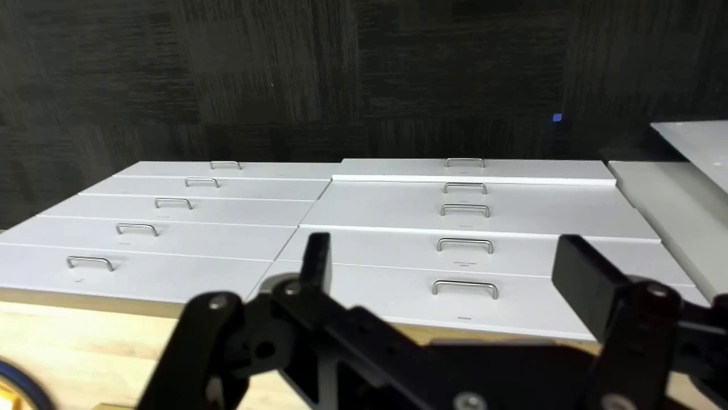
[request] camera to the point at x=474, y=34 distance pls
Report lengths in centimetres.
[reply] About 123.3 centimetres.
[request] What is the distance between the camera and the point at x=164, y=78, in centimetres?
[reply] About 151.4 centimetres.
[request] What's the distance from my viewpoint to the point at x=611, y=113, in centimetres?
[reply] About 124.9 centimetres.
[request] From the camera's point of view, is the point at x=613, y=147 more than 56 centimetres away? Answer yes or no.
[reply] Yes.
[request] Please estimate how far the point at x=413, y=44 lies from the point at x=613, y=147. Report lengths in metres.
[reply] About 0.697 metres.
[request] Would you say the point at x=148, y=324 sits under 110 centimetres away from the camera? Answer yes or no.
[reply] Yes.
